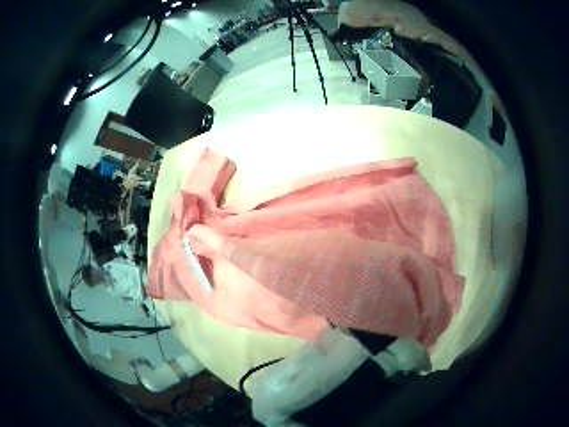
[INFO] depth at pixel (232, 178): 24.1 centimetres
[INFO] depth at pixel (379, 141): 14.0 centimetres
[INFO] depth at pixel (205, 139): 31.6 centimetres
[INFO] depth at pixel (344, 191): 14.8 centimetres
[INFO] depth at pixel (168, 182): 39.2 centimetres
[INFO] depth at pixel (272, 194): 17.4 centimetres
